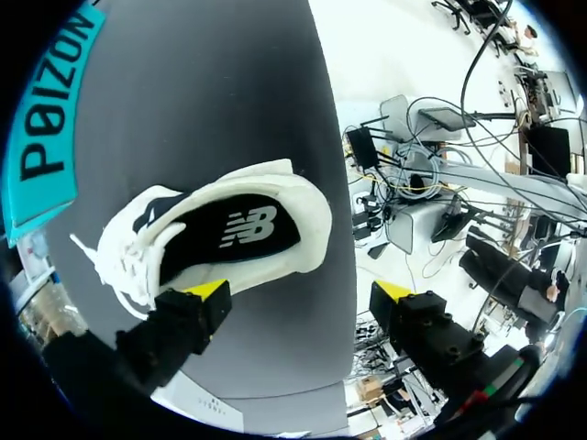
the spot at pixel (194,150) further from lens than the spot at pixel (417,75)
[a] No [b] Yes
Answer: [a]
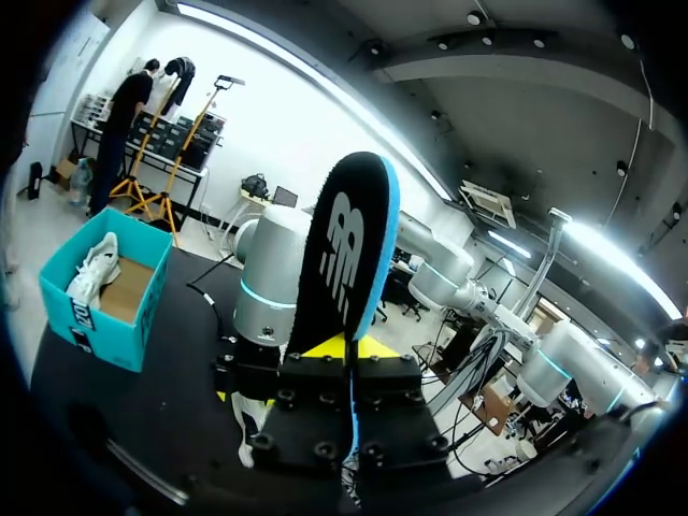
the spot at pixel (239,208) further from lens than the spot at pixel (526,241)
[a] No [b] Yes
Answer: [a]
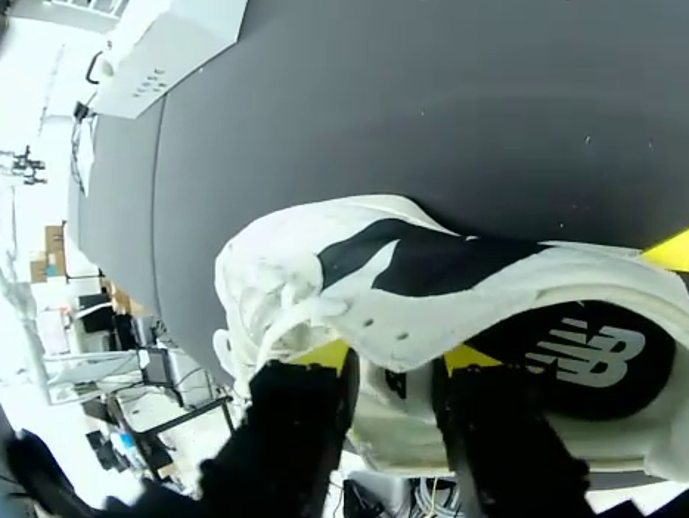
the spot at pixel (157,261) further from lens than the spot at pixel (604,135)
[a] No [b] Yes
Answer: [b]
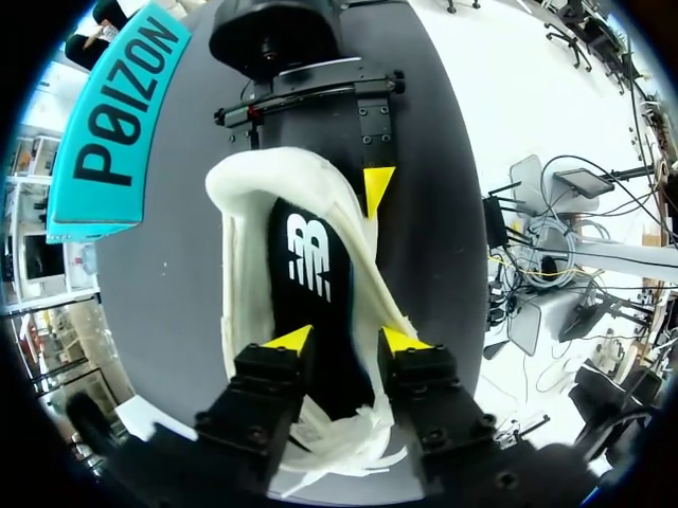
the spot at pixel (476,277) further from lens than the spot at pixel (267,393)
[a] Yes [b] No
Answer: [a]
